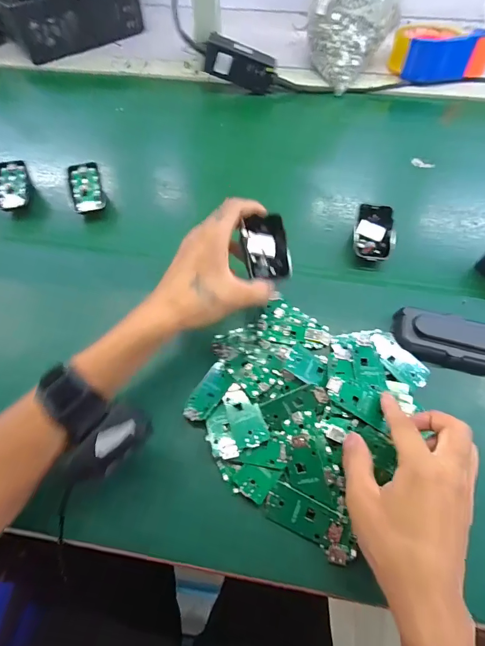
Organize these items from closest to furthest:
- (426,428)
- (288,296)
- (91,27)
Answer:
(426,428), (288,296), (91,27)

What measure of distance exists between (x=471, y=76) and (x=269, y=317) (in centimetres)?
58.4

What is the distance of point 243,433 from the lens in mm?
341

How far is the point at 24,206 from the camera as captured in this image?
48.2 cm

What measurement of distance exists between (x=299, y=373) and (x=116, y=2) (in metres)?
0.791

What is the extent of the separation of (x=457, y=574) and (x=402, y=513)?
49 mm

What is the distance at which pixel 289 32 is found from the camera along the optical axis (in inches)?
28.36

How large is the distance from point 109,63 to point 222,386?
67.3 centimetres

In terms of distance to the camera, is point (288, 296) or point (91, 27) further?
point (91, 27)

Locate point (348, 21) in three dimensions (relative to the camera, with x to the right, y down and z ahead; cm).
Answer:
(17.2, -49.1, 57.5)

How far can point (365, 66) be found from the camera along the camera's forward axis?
61.0cm

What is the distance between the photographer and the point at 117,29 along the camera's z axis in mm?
684

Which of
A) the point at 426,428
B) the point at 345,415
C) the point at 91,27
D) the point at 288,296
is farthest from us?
the point at 91,27

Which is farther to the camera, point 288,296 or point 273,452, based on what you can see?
point 288,296

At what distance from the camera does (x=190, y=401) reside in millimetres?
362

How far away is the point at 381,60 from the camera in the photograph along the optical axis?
0.689 m

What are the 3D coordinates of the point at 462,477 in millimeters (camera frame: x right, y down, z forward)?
(158, 111, 277)

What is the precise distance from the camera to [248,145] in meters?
0.716

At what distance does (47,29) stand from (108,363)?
67.1 cm

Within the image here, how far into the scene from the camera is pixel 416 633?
24.2 cm

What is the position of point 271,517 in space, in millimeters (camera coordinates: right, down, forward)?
(25, 168, 329)

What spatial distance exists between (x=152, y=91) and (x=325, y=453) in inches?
32.99

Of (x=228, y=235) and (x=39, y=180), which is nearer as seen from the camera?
(x=228, y=235)
